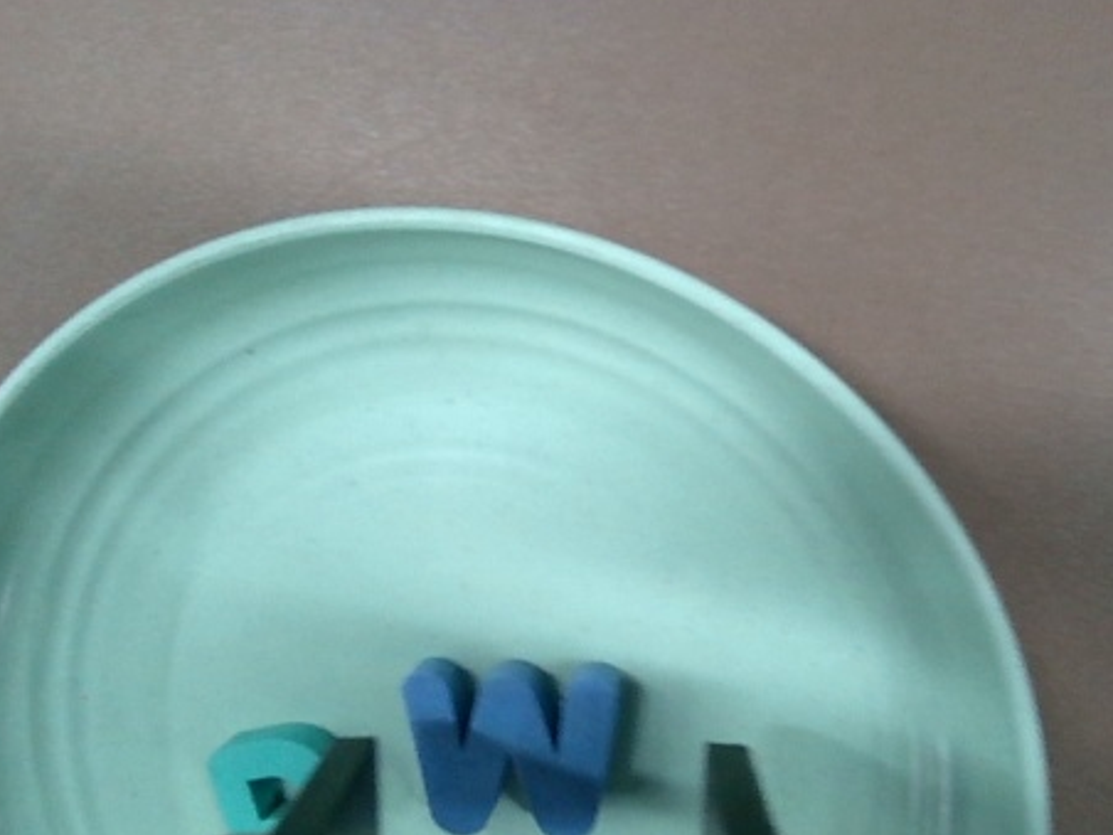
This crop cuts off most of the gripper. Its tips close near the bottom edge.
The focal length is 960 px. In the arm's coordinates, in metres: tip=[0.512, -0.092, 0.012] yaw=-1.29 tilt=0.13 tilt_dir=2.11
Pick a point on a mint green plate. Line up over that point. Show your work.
Mint green plate: pixel (348, 447)
Where the gripper would land: (538, 817)
Gap right in the image ~ -0.036 m
Gap up in the image ~ 0.063 m
Image right, in the arm's axes = (cos(yaw), sin(yaw)) = (cos(-1.29), sin(-1.29)) = (0.277, -0.961)
Image up, in the arm's axes = (-sin(yaw), cos(yaw)) = (0.961, 0.277)
Move = gap right * image right + gap up * image up = -0.036 * (0.277, -0.961) + 0.063 * (0.961, 0.277) = (0.051, 0.052) m
Goal = tip + move = (0.512, -0.092) + (0.051, 0.052) = (0.563, -0.040) m
Length of the move = sqrt(0.051**2 + 0.052**2) = 0.073 m
Lined up already (within 0.02 m)? 0.073 >= 0.02, so no
